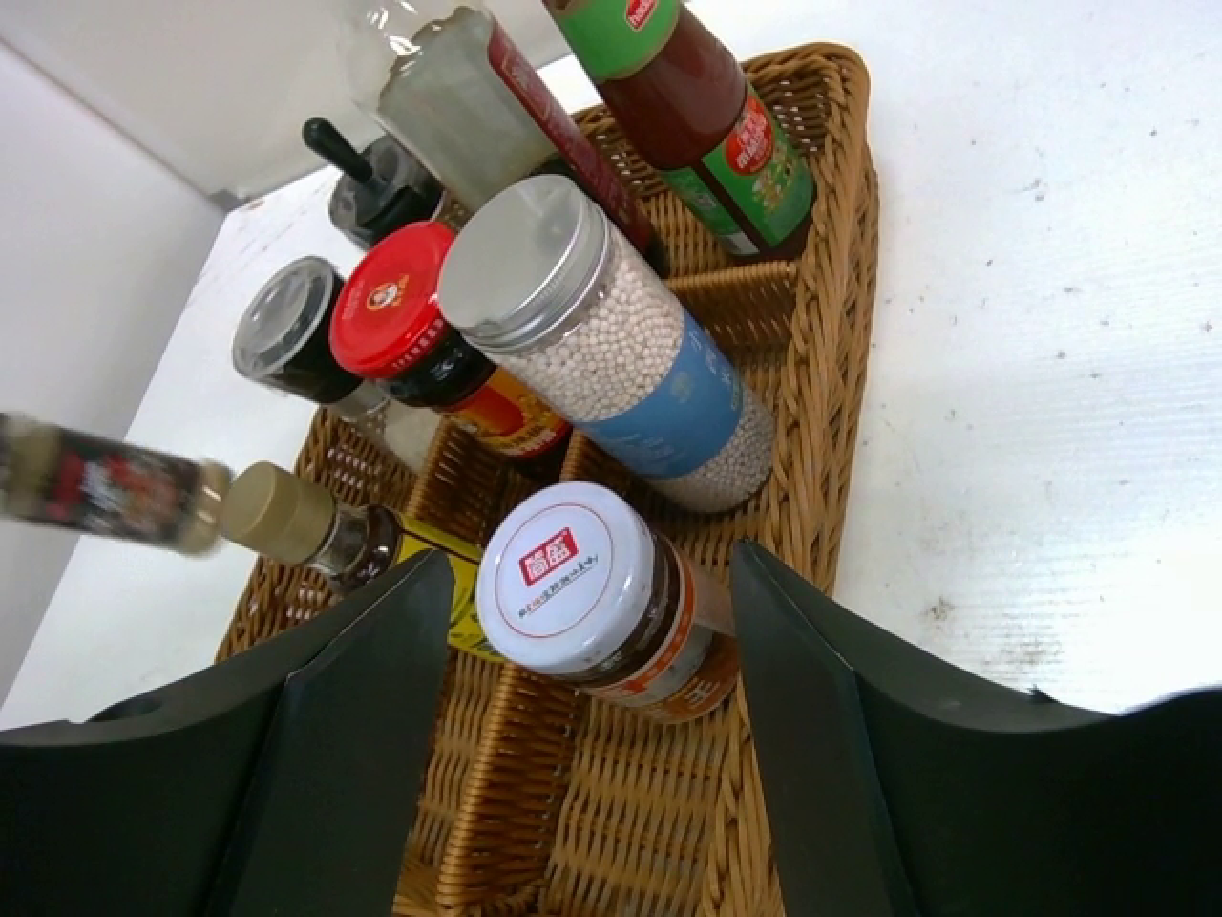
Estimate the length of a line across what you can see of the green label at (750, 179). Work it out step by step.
Physical size ≈ 4.7 cm
Endpoints: (705, 222), (789, 144)
Size in the image = √((789 − 705)² + (222 − 144)²) = 115 px
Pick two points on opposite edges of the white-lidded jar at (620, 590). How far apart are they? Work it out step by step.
Physical size ≈ 5.5 cm
Endpoints: (580, 688), (647, 528)
Size in the image = √((647 − 580)² + (688 − 528)²) = 173 px
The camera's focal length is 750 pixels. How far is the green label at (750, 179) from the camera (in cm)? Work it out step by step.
Distance = focal length × physical size / size in the image = 750 × 4.7 / 115 = 30.7 cm
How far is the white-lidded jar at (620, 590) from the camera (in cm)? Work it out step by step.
Distance = focal length × physical size / size in the image = 750 × 5.5 / 173 = 23.8 cm
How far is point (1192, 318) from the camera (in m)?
0.27
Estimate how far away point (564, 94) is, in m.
0.55
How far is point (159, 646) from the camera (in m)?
0.53
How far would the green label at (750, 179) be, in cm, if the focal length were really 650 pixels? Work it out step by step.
Distance = focal length × physical size / size in the image = 650 × 4.7 / 115 = 26.6 cm
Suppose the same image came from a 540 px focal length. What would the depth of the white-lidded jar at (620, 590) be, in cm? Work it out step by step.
Distance = focal length × physical size / size in the image = 540 × 5.5 / 173 = 17.2 cm
